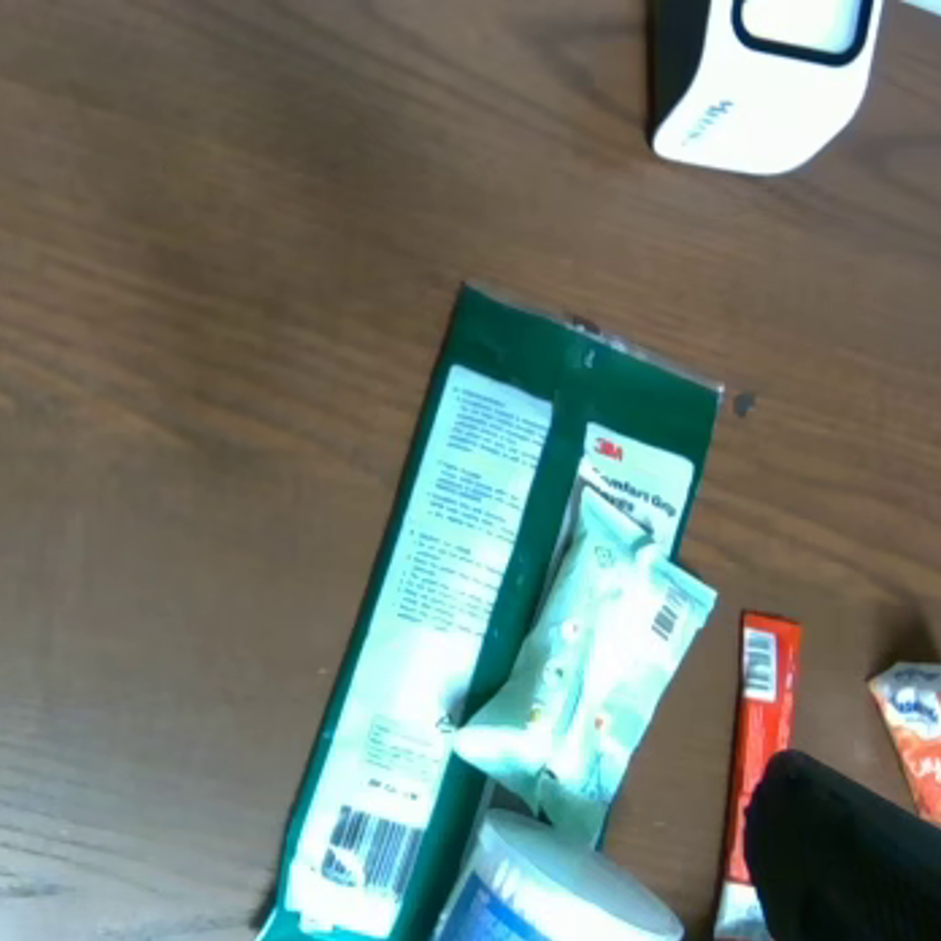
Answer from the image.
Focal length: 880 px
The depth of the barcode at (x=369, y=855) is 0.359 m.
The barcode at (x=369, y=855) is approximately 0.035 m in width.
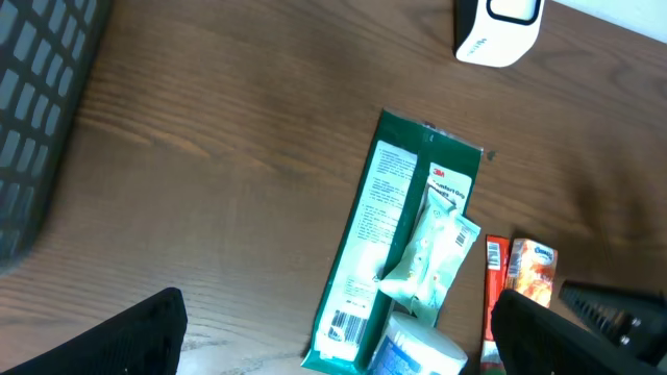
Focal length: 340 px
The depth of the packet at (x=418, y=281) is 0.352 m.
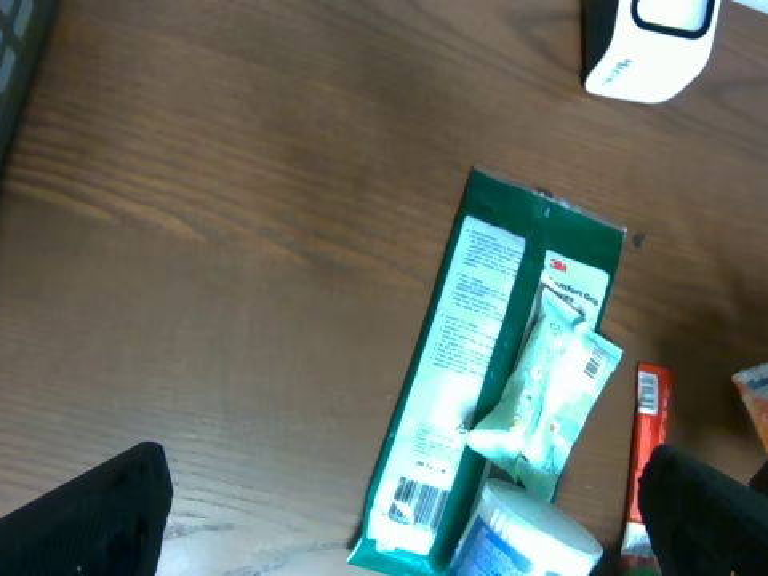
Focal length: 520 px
The depth of the barcode at (x=420, y=498) is 0.360 m.
